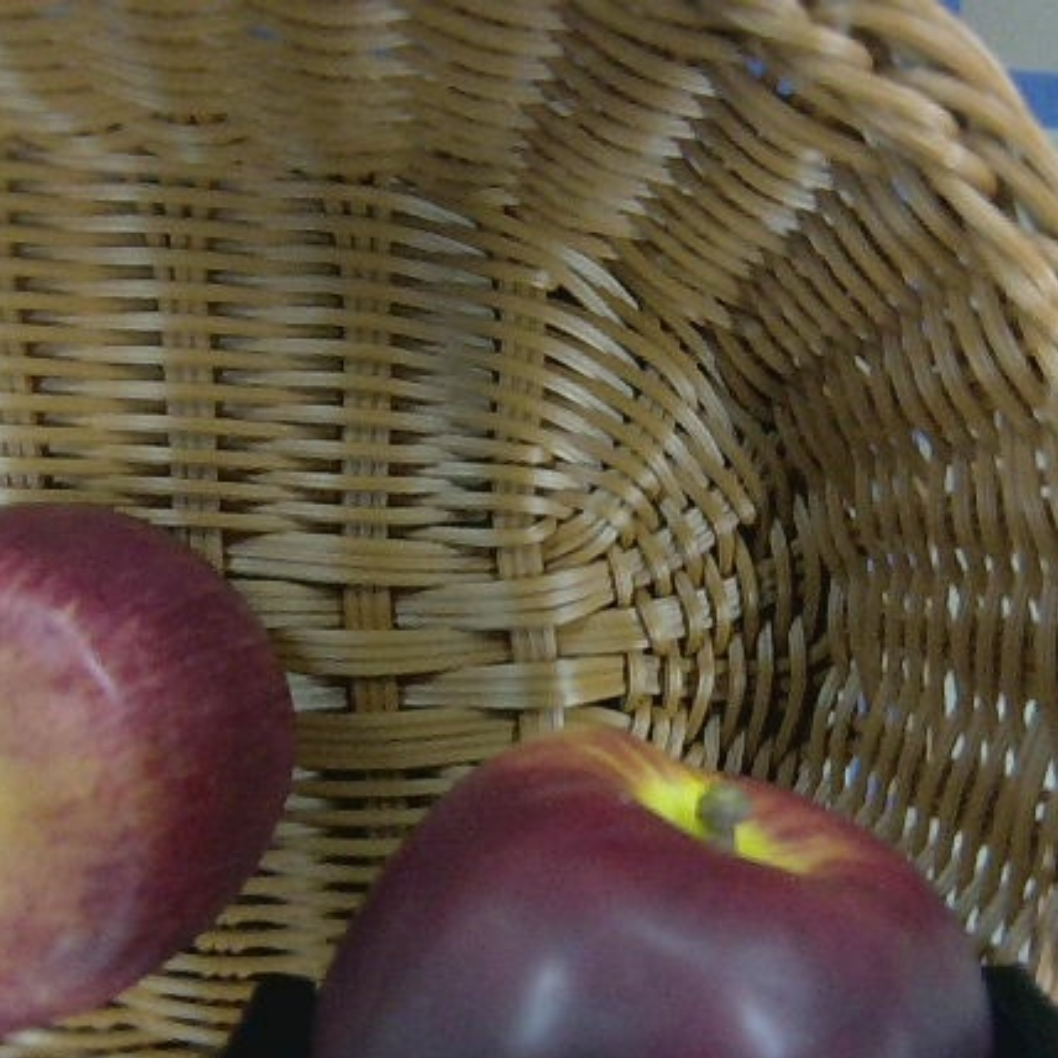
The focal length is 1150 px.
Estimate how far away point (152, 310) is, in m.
0.208
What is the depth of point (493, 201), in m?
0.206
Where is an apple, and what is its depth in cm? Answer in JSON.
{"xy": [25, 710], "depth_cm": 14.7}
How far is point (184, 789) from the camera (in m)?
0.156
